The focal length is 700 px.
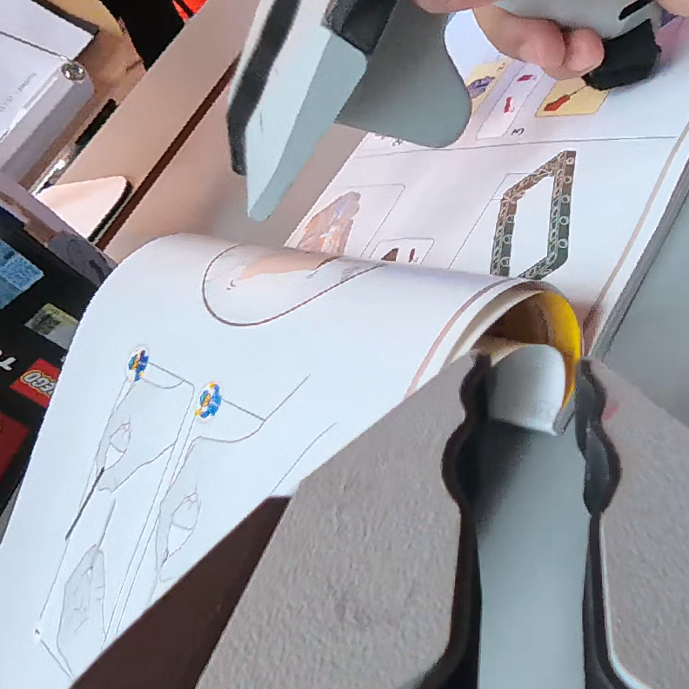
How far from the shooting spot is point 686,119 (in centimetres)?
23.7

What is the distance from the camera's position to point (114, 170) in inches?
24.53

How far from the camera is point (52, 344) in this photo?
395mm

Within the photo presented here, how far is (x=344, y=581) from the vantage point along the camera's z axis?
3.22 inches

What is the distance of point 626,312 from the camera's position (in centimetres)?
21.0

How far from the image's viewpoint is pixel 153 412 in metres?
0.258
